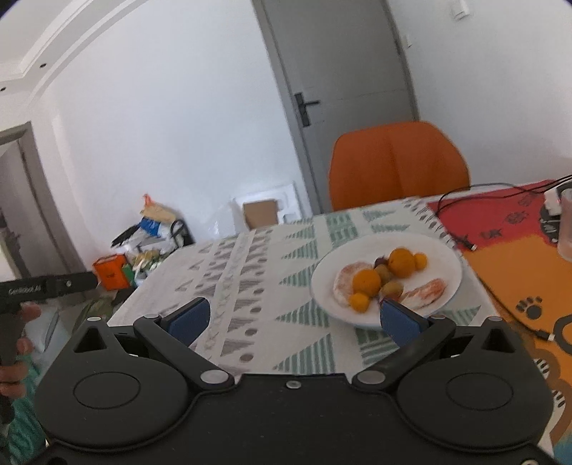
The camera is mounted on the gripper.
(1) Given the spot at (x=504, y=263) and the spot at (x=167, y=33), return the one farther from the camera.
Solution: the spot at (x=167, y=33)
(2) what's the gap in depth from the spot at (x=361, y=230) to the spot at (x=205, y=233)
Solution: about 1.54m
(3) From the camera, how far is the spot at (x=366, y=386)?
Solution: about 0.05m
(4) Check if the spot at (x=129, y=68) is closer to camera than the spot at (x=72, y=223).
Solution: yep
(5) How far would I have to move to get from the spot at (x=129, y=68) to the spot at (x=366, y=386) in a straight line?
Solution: about 2.37m
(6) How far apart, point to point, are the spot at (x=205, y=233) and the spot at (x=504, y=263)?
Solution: about 2.03m
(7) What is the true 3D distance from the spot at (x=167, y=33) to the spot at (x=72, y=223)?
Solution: about 2.00m
